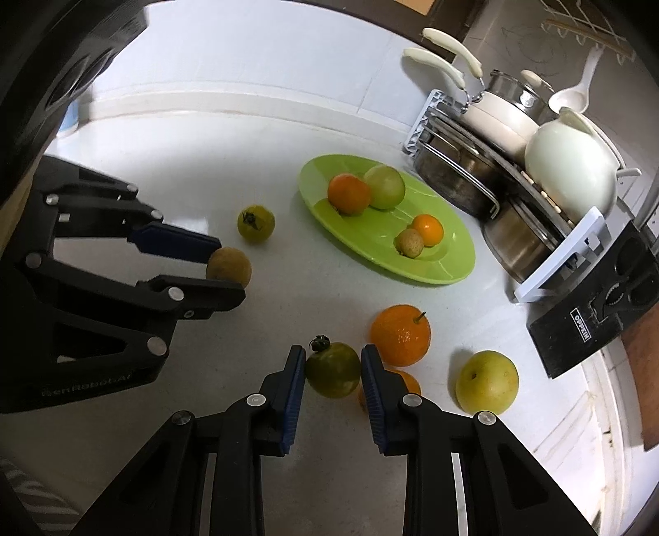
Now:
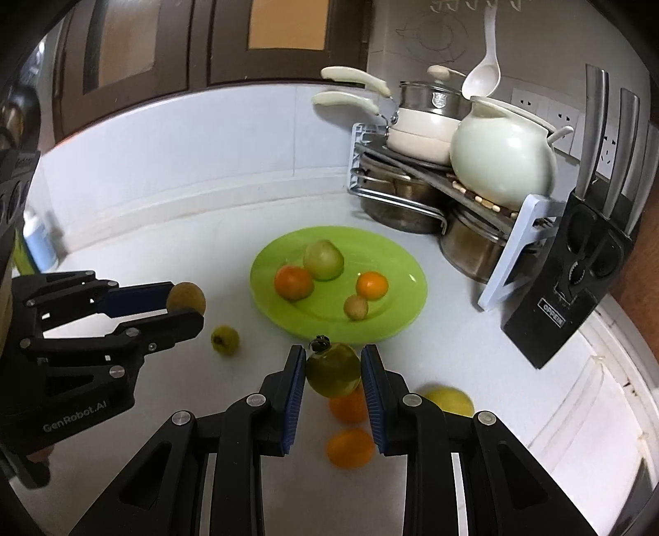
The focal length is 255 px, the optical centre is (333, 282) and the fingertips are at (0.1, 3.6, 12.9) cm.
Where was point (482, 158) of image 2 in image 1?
[558, 160]
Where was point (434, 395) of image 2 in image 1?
[467, 359]
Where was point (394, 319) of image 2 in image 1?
[442, 270]
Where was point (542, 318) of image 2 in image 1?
[570, 327]
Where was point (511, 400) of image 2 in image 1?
[521, 401]
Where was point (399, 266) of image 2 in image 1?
[451, 226]
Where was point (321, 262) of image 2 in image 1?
[383, 187]
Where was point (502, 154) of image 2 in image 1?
[577, 164]
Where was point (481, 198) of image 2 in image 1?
[546, 194]
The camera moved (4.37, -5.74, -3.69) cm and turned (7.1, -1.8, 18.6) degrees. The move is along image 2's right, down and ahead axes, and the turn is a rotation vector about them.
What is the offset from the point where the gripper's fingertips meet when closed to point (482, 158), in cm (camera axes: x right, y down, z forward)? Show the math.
Same point in image 1: (558, 160)
Lens distortion: too large to triangulate
Depth ≈ 23.1 cm
Right of the camera ≈ 17.3 cm
Down from the camera ≈ -14.4 cm
Offset = (right, down, depth) − fingertips = (17.3, -14.4, 23.1) − (0.1, 3.6, 12.9) = (17.2, -18.0, 10.2) cm
Between the fingers? no
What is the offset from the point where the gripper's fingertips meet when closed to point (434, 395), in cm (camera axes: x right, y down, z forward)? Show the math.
Same point in image 1: (467, 359)
Lens distortion: too large to triangulate
Depth ≈ 17.4 cm
Right of the camera ≈ 7.9 cm
Down from the camera ≈ 8.8 cm
Offset = (right, down, depth) − fingertips = (7.9, 8.8, 17.4) − (0.1, 3.6, 12.9) = (7.8, 5.2, 4.5) cm
Between the fingers? no
